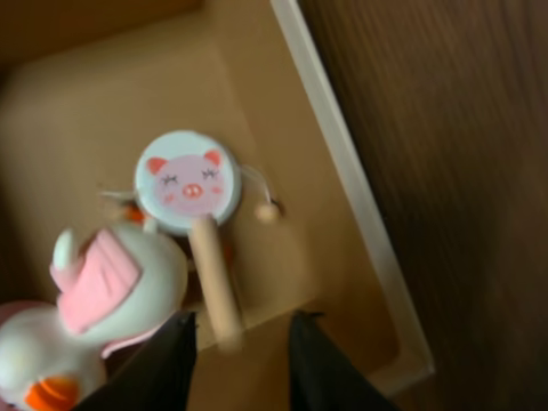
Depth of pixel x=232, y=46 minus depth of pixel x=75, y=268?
5.2 centimeters
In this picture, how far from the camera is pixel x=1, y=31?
15.9 centimeters
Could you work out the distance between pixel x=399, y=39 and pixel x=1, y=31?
22.0 centimeters
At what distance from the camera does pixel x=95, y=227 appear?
19.1 centimeters
